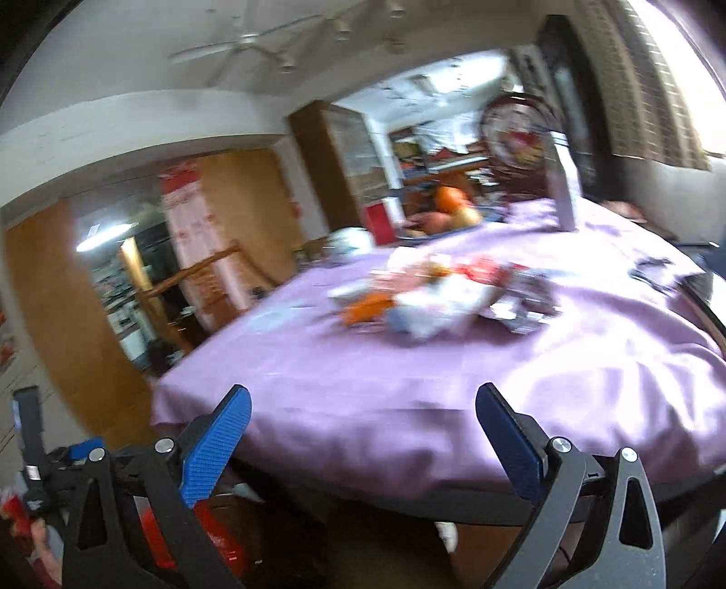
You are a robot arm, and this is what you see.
Work out how much farther pixel [491, 133] lies from the camera than pixel [393, 509] does.
0.421m
Tell me the distance between pixel [451, 79] and pixel [317, 276].
4.142m
How far is pixel [527, 452] to pixel [202, 233]?
2.267m
So how far is pixel [393, 509] from pixel [491, 133]?
0.804m
From the camera, how far is pixel [317, 276]?
0.752m
how far away is pixel [451, 79] from the camera in this shot
2.907m
Pixel [527, 452] and pixel [197, 259]: which is further from the camera?
Pixel [197, 259]
Could you estimate how far pixel [202, 233] is from the camera?
1.821m
